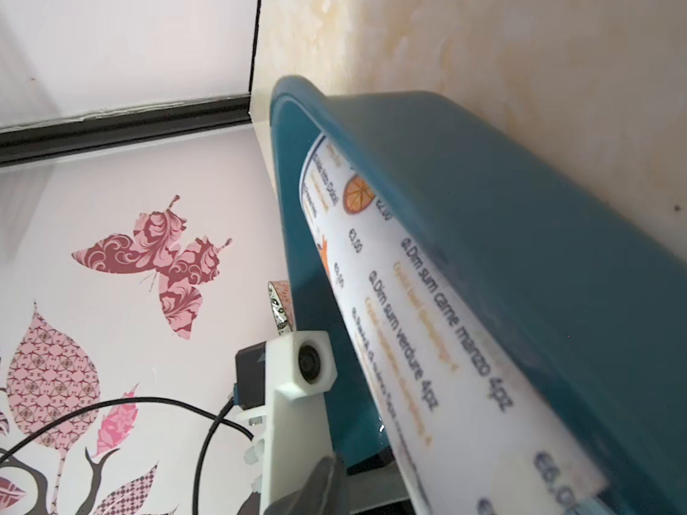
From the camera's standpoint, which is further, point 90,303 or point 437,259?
point 90,303

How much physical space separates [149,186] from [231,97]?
16.3 cm

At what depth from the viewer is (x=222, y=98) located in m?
0.590

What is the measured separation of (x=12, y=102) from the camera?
0.504 metres

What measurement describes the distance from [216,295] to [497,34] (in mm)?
553

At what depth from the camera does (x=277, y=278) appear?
0.641 meters

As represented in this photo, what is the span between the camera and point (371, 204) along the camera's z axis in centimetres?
10.4

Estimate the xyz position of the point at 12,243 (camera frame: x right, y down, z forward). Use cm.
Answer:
(-40.2, -1.6, 56.5)

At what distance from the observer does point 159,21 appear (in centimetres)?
43.6

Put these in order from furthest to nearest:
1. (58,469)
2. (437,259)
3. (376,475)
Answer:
1. (58,469)
2. (376,475)
3. (437,259)

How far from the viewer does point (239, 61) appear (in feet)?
1.717

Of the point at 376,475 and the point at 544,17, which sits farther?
the point at 376,475

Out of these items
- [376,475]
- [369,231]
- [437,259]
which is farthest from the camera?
[376,475]

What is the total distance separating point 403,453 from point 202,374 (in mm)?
574

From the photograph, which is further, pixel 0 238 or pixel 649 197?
pixel 0 238

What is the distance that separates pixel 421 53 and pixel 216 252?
0.502m

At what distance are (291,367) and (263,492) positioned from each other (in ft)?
0.185

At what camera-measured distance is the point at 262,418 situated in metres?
0.234

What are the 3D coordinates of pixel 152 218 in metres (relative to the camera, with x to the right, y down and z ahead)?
(-0.259, -0.052, 0.607)

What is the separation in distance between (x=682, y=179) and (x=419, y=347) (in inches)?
2.94

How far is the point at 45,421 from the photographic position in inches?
21.82

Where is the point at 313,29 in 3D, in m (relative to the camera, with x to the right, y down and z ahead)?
(-0.019, -0.153, 0.293)

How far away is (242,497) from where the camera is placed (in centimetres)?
60.1
